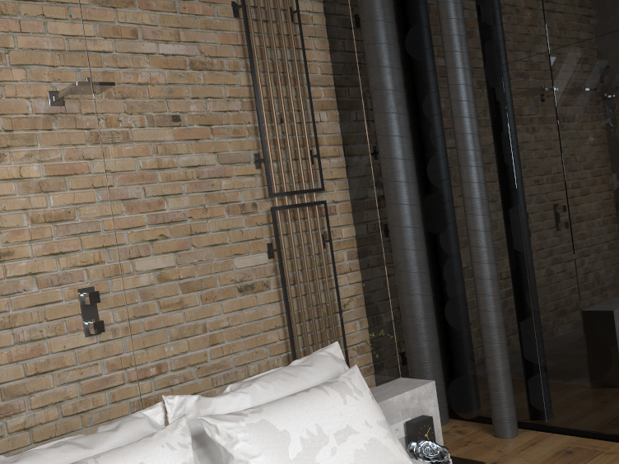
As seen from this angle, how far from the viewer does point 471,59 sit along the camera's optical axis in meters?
4.15

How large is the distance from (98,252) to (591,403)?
2.69 meters

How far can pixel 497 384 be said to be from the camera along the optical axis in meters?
3.97

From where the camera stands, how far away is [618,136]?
3.59m

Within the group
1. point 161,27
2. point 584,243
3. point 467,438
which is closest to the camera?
point 161,27

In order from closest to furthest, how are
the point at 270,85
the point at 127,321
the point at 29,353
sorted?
the point at 29,353 → the point at 127,321 → the point at 270,85

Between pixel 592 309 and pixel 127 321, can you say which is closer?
pixel 127 321

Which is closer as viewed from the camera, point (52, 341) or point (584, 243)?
point (52, 341)

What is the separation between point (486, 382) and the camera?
4.31m

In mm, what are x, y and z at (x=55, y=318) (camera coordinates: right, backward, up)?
(-869, -2451, -297)

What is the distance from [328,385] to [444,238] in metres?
2.00

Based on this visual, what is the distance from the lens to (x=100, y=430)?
7.60 ft

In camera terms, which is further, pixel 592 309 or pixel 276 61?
pixel 592 309

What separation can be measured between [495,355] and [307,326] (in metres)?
1.29

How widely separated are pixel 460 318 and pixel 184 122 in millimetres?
2273

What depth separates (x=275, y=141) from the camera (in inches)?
125

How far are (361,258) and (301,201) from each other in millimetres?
444

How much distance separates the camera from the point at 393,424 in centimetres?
323

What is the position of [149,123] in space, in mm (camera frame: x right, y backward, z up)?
(-608, -2763, 411)

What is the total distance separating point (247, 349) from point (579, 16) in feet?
7.55

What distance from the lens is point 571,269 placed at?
3.85 m

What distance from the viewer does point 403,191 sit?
4307mm

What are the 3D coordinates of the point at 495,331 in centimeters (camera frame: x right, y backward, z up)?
(100, -396, -54)
